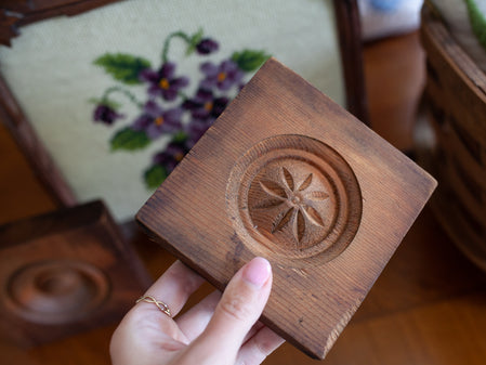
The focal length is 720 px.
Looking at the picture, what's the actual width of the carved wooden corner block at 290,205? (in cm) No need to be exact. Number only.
12
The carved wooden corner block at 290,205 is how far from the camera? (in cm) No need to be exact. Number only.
39
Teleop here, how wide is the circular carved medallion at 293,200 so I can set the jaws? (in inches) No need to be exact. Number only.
3
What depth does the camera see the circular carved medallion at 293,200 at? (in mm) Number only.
393
